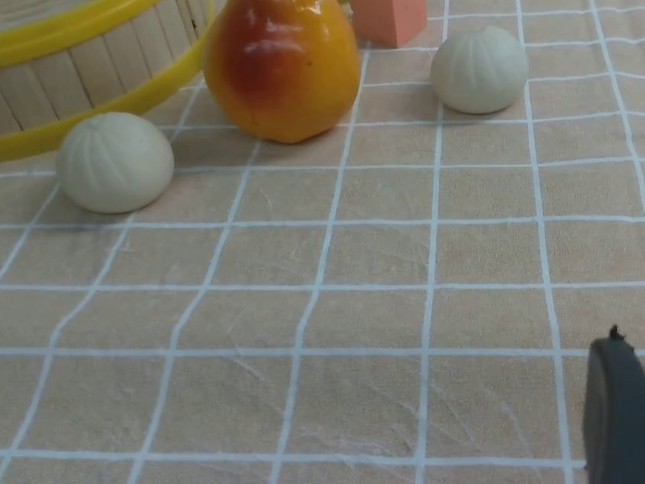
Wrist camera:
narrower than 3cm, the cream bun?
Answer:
no
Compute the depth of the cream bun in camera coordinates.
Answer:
34.5cm
